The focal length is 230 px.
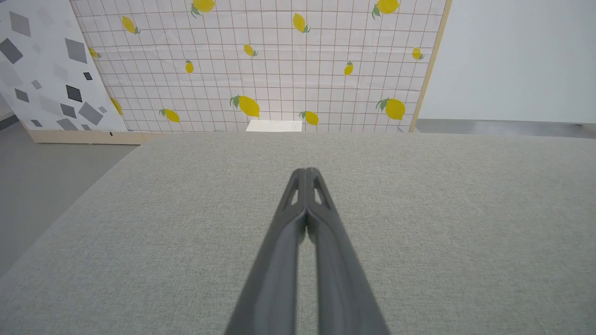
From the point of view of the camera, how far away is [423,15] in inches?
28.64

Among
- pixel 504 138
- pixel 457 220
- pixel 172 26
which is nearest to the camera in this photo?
pixel 457 220

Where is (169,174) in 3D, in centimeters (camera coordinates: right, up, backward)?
(-19.4, -2.5, -34.3)

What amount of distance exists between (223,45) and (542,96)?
146.9 centimetres

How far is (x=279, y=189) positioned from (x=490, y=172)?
310mm

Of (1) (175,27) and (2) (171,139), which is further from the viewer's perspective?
(1) (175,27)

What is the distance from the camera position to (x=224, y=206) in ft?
0.926

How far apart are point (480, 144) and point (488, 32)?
0.835 meters

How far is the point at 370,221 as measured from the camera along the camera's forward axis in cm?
25.5

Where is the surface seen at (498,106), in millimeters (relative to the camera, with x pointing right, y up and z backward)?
(990, 252, -1075)

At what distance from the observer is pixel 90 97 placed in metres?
0.941

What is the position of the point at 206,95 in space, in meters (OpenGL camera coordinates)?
(-0.366, 0.255, -0.918)

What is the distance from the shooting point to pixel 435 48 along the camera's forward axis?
0.779 metres

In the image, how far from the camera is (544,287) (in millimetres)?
191

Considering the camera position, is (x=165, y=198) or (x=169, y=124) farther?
(x=169, y=124)

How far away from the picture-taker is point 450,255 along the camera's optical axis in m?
0.220

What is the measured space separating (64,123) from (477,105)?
1988 millimetres

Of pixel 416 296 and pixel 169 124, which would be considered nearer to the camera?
pixel 416 296

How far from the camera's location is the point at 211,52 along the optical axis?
2.691 ft

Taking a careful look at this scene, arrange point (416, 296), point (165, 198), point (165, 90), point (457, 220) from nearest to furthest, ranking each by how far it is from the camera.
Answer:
point (416, 296) < point (457, 220) < point (165, 198) < point (165, 90)

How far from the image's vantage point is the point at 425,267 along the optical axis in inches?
8.32

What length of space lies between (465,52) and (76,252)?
51.99 inches

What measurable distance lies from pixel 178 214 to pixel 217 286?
11.3 centimetres
